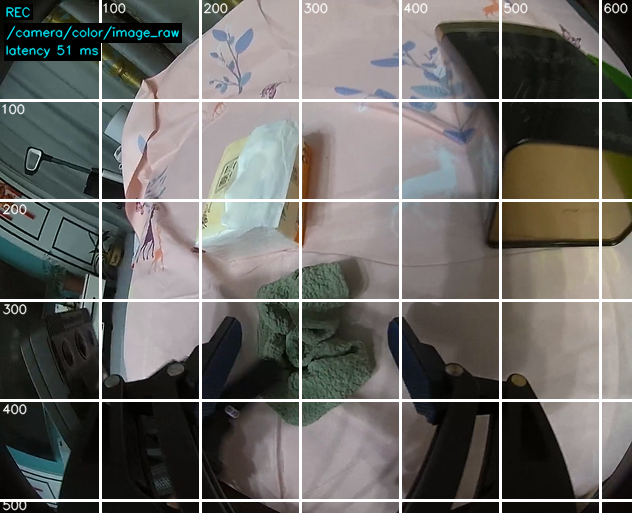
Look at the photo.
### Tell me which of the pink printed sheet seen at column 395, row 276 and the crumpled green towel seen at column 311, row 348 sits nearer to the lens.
the crumpled green towel

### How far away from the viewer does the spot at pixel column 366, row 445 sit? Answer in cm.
11.4 cm

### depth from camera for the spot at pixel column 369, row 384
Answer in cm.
13.1 cm

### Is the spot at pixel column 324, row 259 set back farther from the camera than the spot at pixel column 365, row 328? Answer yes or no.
yes

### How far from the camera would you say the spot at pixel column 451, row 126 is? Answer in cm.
16.4 cm

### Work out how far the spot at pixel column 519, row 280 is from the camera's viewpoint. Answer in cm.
10.8 cm

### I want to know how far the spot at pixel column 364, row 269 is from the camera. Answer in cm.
16.3 cm

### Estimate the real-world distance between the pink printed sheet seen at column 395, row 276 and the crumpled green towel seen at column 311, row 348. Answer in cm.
6.9 cm

